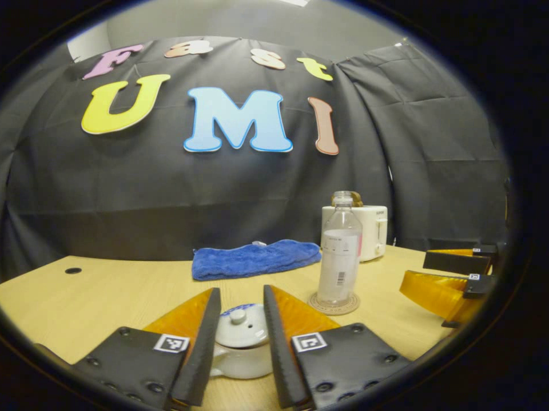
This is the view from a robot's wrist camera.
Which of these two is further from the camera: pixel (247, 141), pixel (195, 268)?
pixel (247, 141)

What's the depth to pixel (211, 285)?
363 millimetres

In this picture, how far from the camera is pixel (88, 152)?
343 millimetres

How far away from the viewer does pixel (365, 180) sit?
792 millimetres

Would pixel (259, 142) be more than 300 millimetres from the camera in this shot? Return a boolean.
true

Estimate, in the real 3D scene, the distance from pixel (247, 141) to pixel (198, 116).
207 millimetres

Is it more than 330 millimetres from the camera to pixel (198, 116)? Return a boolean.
true

